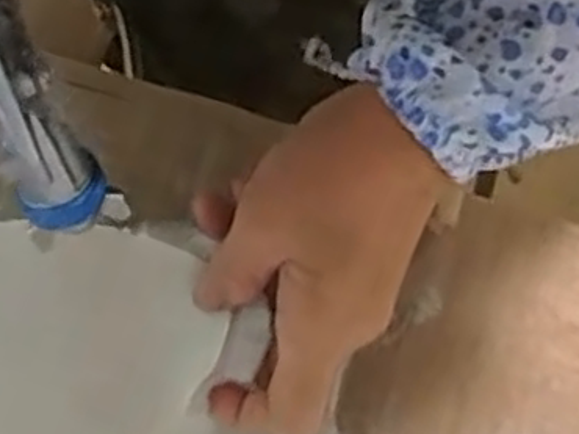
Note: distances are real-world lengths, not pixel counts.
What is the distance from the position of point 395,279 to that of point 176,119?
0.380 ft

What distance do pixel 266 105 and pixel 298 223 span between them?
0.30m

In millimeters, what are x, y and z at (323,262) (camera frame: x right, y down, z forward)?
(10, 14, 320)

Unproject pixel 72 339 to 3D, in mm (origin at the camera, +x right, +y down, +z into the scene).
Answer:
(-81, 46, 368)

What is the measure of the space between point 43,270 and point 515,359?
19.3 centimetres

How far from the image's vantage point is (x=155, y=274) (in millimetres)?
373

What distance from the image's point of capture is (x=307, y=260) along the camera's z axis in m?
0.32

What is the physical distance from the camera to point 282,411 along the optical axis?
1.101 feet

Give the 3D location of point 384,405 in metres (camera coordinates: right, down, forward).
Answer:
(0.037, 0.075, 0.414)

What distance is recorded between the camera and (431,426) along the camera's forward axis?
41.3cm

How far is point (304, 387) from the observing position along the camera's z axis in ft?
1.09

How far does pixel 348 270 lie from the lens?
0.32 meters

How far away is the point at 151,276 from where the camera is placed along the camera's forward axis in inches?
14.68

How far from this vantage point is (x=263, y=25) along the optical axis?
1.555ft

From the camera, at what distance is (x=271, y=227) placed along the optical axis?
1.060 ft
